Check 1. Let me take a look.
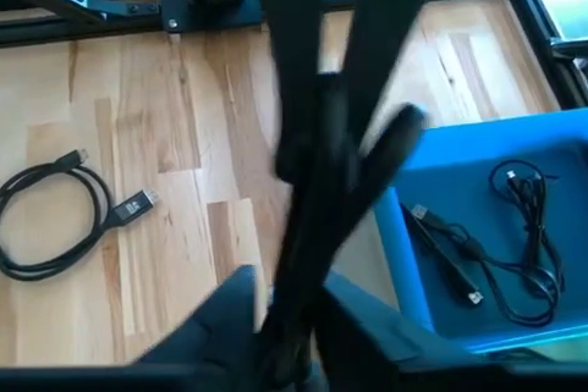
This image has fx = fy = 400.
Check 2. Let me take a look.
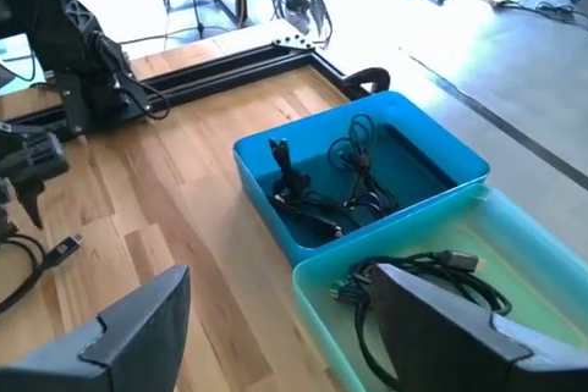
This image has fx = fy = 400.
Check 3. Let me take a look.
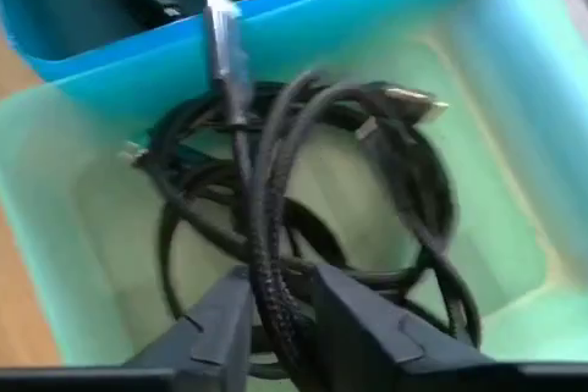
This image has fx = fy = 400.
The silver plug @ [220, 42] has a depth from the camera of 136 millimetres.
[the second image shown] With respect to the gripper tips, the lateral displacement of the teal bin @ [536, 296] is 292 millimetres right.
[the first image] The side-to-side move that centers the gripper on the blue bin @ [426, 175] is 172 millimetres right.
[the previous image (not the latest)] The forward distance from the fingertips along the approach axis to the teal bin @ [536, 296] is 263 millimetres.
